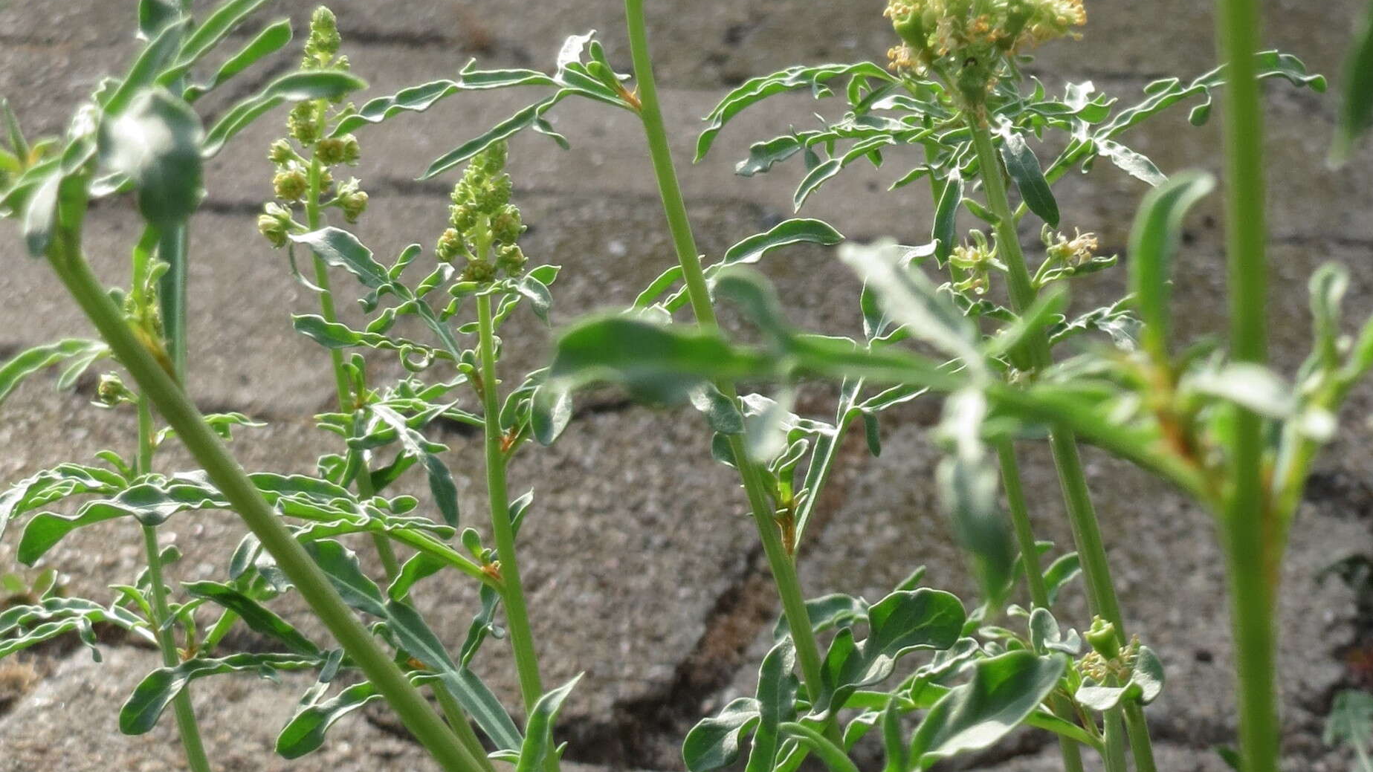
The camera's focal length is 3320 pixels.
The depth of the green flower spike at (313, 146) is 656 mm.
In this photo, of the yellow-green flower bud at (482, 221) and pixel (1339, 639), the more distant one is pixel (1339, 639).
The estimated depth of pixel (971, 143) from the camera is 625 mm.
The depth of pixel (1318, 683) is 934 mm.
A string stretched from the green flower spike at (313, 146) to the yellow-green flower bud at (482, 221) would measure 54 mm.
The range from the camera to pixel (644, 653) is 949 mm.
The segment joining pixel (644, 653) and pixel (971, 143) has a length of 359 mm.
